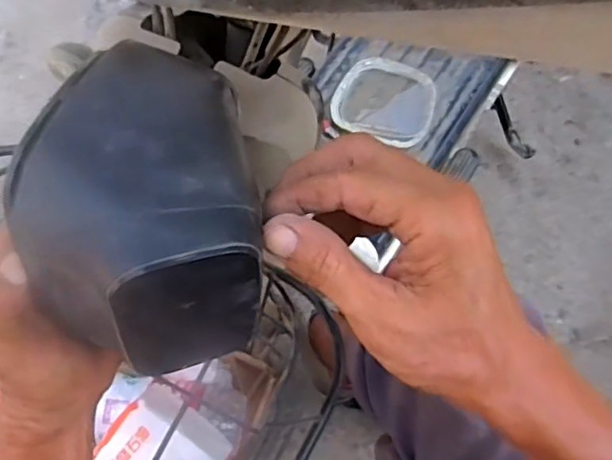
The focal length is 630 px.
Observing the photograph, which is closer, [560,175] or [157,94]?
[157,94]

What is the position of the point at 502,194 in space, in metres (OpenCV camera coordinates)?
(0.385, -0.069, 1.239)

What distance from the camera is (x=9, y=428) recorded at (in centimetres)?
32.5

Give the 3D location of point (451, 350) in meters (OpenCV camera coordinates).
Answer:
(0.061, 0.050, 0.265)

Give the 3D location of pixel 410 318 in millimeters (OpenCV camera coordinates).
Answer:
(43, 37, 263)

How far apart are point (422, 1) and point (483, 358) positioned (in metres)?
0.148

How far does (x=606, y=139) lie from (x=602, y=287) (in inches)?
12.33

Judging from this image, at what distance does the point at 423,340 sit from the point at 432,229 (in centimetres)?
4.7

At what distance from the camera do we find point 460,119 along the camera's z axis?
913 millimetres

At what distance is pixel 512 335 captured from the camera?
27.6 centimetres

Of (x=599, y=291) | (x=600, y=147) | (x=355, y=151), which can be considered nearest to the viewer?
(x=355, y=151)

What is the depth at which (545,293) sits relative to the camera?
115.0 cm

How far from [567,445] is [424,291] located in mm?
97

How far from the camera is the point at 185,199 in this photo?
25.1 centimetres

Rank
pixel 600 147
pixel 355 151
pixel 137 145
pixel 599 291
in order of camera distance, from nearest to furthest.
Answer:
pixel 137 145
pixel 355 151
pixel 599 291
pixel 600 147

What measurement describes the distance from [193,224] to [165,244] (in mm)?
14

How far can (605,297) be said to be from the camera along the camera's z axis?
45.50 inches

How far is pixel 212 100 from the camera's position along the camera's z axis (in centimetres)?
29.2

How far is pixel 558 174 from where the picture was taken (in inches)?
50.34

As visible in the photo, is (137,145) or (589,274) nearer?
(137,145)

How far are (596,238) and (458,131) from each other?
0.445 m

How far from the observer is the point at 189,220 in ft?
0.821

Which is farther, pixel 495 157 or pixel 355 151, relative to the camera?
pixel 495 157
